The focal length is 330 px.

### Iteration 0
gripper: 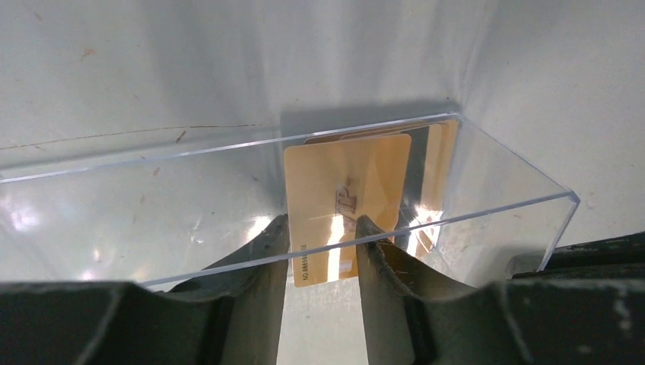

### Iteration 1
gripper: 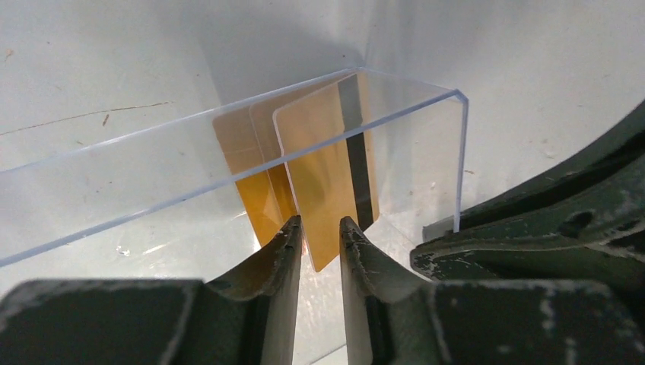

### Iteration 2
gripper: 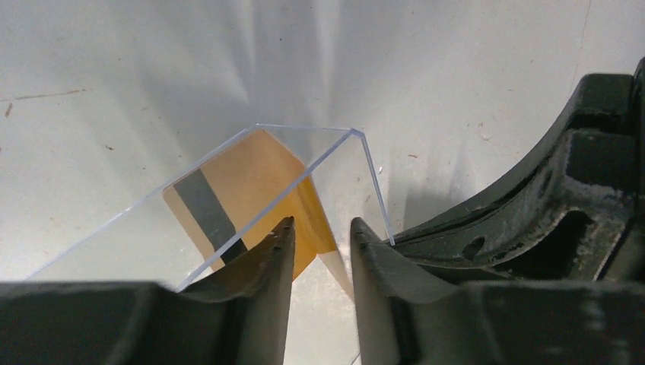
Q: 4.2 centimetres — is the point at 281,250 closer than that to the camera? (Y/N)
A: N
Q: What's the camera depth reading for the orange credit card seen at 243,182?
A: From the lens, the orange credit card seen at 243,182 is about 16.0 centimetres away.
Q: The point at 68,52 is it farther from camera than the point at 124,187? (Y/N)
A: N
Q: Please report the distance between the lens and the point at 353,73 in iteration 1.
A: The point at 353,73 in iteration 1 lies at roughly 15.1 centimetres from the camera.
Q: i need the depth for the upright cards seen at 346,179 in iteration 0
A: Along the camera's viewing axis, the upright cards seen at 346,179 in iteration 0 is 15.0 centimetres out.
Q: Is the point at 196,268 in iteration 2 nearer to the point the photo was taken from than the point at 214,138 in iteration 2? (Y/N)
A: N
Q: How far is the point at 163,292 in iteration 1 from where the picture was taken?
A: The distance between the lens and the point at 163,292 in iteration 1 is 3.3 centimetres.
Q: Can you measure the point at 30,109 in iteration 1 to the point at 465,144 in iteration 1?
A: The distance separating the point at 30,109 in iteration 1 and the point at 465,144 in iteration 1 is roughly 20.9 centimetres.
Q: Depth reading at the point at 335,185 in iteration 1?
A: Along the camera's viewing axis, the point at 335,185 in iteration 1 is 15.4 centimetres out.
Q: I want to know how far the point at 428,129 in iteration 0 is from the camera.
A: The point at 428,129 in iteration 0 has a depth from the camera of 14.6 centimetres.
